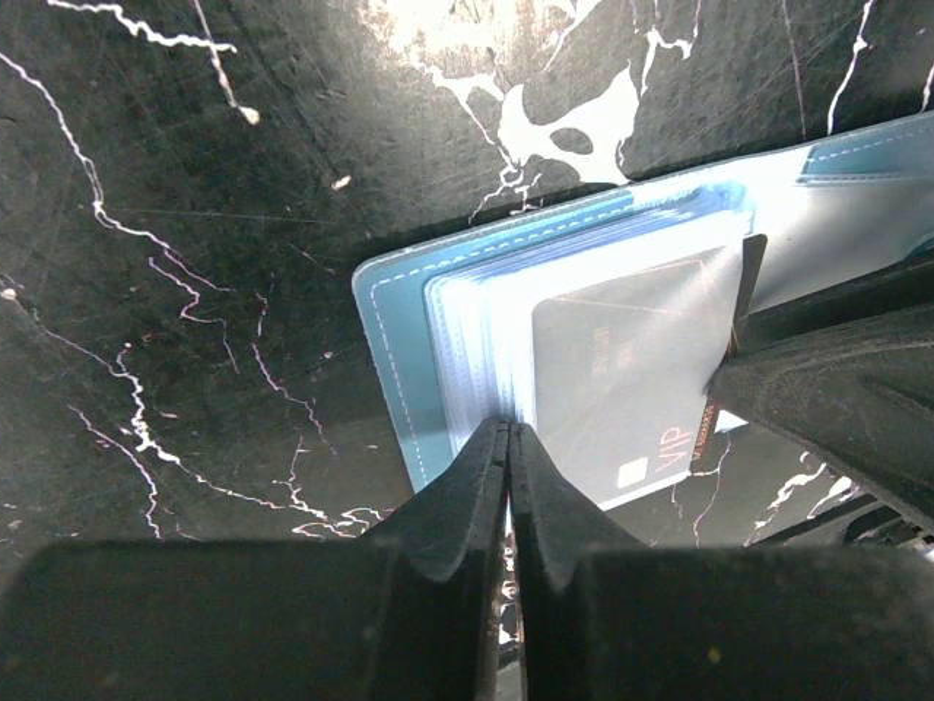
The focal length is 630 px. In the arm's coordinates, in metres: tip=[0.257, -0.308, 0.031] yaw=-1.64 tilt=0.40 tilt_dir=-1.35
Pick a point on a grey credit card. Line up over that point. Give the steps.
Grey credit card: at (632, 335)
Going straight down, the gripper lands at: (486, 394)
Error right in the picture ≈ 0.027 m
Error up in the picture ≈ 0.025 m
Picture right, in the arm's axes = (cos(yaw), sin(yaw)) = (cos(-1.64), sin(-1.64)) = (-0.069, -0.998)
Picture up, in the arm's axes = (-sin(yaw), cos(yaw)) = (0.998, -0.069)
Move = error right × picture right + error up × picture up = 0.027 × (-0.069, -0.998) + 0.025 × (0.998, -0.069) = (0.023, -0.029) m
New position = tip + move = (0.257, -0.308) + (0.023, -0.029) = (0.280, -0.337) m
Distance to move = √(0.023² + (-0.029)²) = 0.037 m
Already lined up (within 0.02 m)? 0.037 ≥ 0.02, so no
